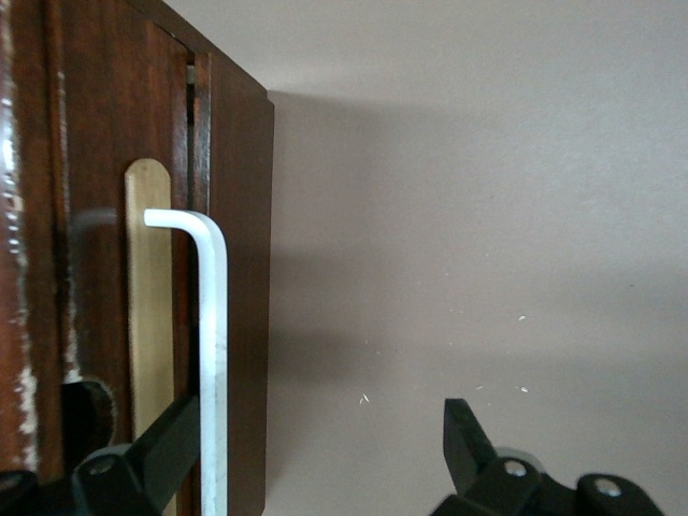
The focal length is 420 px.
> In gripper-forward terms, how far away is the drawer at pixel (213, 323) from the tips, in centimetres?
0.6 cm
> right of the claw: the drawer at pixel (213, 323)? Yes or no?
no
